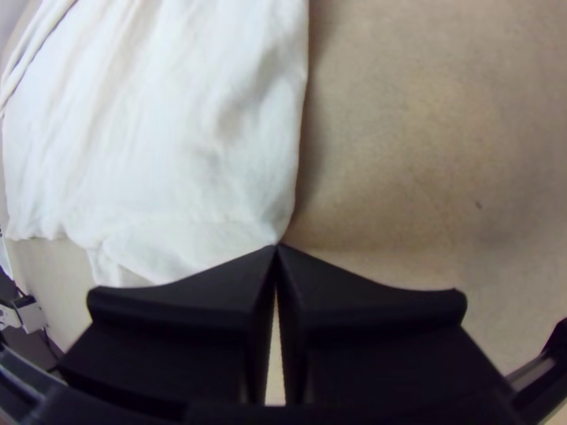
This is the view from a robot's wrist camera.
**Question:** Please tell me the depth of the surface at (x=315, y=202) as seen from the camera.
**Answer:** 0.113 metres.

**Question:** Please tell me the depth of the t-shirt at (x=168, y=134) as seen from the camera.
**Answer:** 0.132 metres.

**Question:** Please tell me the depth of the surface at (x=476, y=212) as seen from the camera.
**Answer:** 0.090 metres.

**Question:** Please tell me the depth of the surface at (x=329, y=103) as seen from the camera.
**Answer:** 0.102 metres.

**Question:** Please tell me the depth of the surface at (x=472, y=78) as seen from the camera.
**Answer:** 0.079 metres.

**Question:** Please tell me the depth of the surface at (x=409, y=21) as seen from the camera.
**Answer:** 0.082 metres.

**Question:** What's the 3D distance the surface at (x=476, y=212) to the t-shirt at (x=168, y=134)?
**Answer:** 0.152 metres.

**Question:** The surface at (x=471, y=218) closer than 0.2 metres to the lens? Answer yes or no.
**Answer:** Yes.

